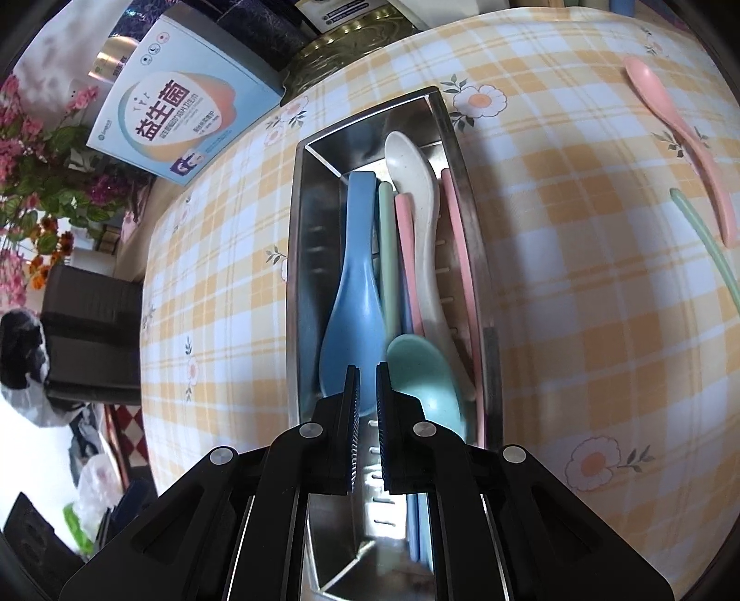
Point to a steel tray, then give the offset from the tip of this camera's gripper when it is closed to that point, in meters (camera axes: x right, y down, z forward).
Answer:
[305, 241], offset (-0.033, -0.072, 0.020)

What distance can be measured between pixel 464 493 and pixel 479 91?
226mm

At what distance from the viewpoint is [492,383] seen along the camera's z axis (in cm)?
8.8

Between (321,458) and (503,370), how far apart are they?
94 mm

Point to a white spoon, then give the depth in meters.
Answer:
(416,185), 0.141 meters

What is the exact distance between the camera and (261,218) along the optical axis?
0.748ft

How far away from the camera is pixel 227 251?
0.246 m

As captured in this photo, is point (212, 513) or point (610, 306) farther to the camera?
point (610, 306)

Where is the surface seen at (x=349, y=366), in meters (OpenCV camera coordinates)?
(-0.006, 0.024, 0.116)

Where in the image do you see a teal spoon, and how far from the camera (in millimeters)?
(426, 384), 111 millimeters

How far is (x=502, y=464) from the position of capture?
0.059m

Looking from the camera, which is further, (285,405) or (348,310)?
(285,405)

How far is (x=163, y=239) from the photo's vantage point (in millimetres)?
360

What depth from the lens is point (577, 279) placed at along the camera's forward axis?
109 mm

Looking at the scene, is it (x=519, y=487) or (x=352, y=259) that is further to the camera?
(x=352, y=259)

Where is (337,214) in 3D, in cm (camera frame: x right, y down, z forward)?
(-1.8, -6.1, 18.0)

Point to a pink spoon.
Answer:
(654, 90)

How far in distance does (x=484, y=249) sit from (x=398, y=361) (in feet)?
0.187

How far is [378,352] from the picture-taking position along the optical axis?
0.453ft

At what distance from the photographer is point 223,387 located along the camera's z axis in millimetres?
215

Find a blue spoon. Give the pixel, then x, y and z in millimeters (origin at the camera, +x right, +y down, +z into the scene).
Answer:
[352,301], at (-7, -3, 149)

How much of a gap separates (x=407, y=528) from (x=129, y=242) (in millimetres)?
949
